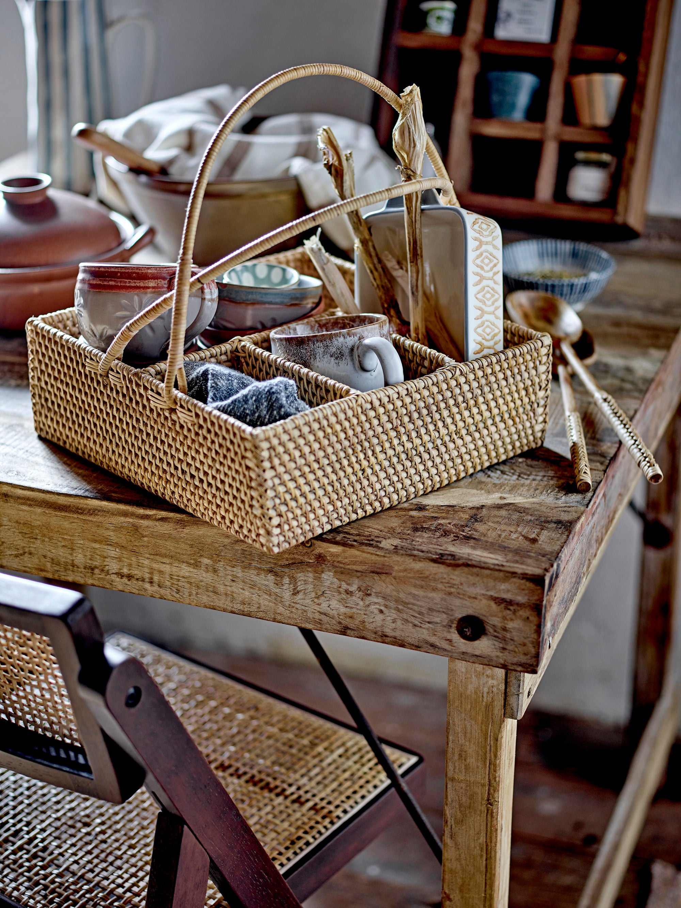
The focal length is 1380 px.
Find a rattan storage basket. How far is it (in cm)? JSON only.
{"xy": [302, 445], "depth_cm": 102.4}
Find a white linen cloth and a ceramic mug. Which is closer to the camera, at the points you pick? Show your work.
White linen cloth: pixel (252, 151), depth ≈ 159.4 cm
Ceramic mug: pixel (130, 299), depth ≈ 112.0 cm
Comparison: 112.0 < 159.4
Closer: ceramic mug
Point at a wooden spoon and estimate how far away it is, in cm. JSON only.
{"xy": [564, 337], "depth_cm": 135.4}
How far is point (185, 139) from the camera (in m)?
1.597
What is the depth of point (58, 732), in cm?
95.8
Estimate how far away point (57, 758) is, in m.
0.953
